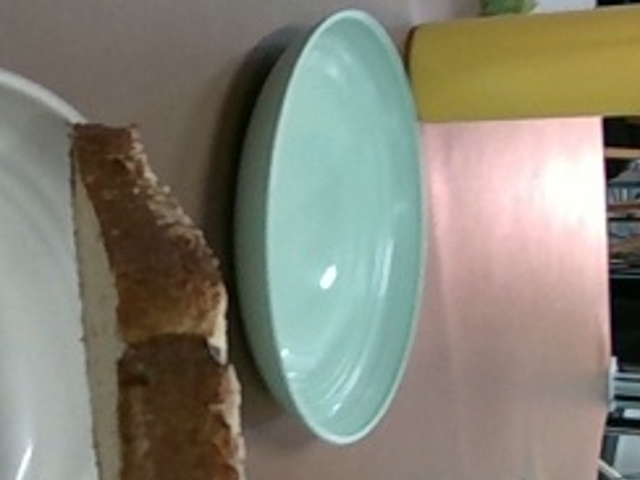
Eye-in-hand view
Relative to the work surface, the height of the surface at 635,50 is 5.5 inches.
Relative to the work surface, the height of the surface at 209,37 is 0.0 inches.
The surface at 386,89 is 0.9 inches above the work surface.
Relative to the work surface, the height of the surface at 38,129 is 0.8 inches.
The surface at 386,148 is 0.7 inches above the work surface.
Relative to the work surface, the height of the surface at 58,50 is 0.0 inches.
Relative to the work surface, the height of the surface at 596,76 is 4.6 inches.
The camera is 7.8 inches above the work surface.
